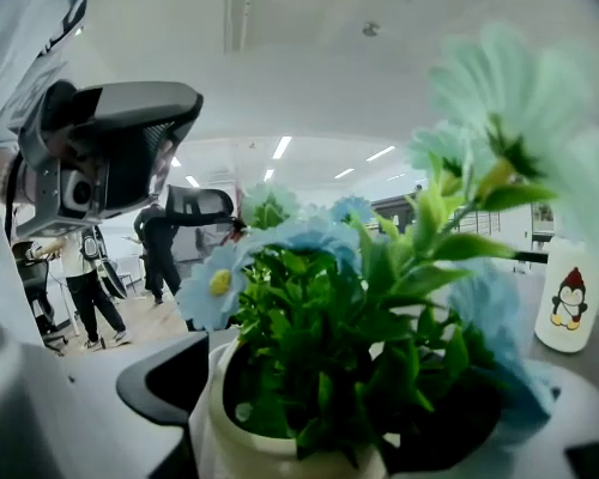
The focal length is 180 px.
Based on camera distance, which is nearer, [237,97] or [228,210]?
[228,210]

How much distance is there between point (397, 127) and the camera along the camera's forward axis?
2.499m

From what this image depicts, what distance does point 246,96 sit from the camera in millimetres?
1862

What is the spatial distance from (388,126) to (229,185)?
5990mm

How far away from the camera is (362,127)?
234.3 cm

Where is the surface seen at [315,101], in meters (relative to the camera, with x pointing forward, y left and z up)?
(2.088, -0.219, 1.847)

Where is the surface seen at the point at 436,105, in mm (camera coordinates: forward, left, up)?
(2655, -2750, 2706)

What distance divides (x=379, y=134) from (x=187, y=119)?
306.4 centimetres

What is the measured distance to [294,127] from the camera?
2.104m

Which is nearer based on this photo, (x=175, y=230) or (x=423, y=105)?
(x=175, y=230)

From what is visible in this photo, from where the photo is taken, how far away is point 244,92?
1847 mm

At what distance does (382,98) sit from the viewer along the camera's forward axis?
91.36 inches

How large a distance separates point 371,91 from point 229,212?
9.661 ft

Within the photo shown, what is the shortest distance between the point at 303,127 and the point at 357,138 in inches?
33.66

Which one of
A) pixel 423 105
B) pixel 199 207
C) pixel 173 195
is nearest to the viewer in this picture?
pixel 173 195

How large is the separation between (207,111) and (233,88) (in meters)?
0.442

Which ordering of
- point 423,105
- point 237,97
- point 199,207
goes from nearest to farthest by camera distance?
point 199,207, point 237,97, point 423,105

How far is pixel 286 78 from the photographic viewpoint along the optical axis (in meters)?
1.923

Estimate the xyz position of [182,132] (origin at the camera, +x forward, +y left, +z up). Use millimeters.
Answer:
(138, 108, 101)

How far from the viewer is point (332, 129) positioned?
2.240 m

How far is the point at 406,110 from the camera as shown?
8.161ft

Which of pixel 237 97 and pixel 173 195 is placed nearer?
pixel 173 195

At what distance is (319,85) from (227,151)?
12.068 ft
